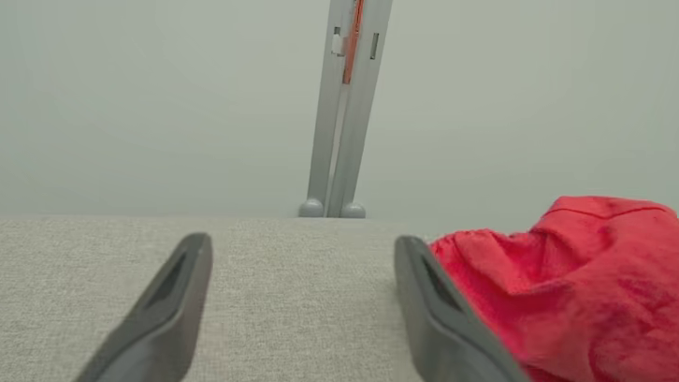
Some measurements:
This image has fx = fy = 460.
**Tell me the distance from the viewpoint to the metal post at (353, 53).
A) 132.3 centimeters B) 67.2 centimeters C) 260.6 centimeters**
B

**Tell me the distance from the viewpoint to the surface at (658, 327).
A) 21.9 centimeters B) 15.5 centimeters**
A

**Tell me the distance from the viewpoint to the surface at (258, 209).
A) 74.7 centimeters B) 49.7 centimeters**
A

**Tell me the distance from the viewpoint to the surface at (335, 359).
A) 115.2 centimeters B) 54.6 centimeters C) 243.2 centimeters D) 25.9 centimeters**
D

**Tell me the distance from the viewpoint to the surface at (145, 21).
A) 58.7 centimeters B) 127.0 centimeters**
A

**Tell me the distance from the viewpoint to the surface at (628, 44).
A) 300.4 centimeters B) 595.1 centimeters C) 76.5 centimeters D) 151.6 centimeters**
C

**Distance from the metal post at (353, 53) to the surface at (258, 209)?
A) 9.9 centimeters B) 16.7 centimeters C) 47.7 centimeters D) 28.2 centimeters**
D

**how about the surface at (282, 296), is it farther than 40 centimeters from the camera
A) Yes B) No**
B

